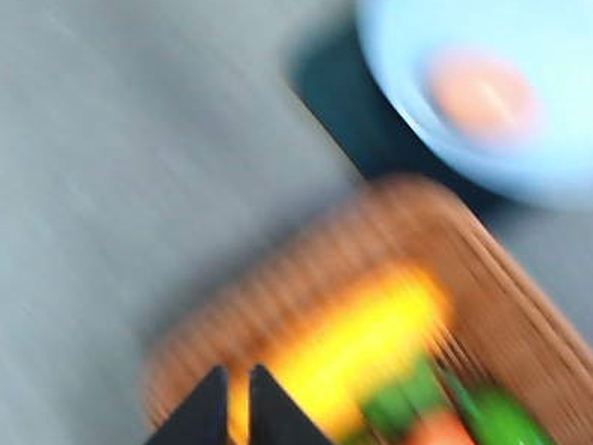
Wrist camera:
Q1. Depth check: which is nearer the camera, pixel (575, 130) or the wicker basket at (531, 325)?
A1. the wicker basket at (531, 325)

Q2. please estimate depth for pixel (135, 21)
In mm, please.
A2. 489 mm

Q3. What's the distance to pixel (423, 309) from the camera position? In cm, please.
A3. 36.4 cm

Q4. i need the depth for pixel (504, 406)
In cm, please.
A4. 36.3 cm

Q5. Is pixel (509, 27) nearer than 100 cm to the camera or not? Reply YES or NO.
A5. YES

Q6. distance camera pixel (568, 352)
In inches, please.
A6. 13.5 in

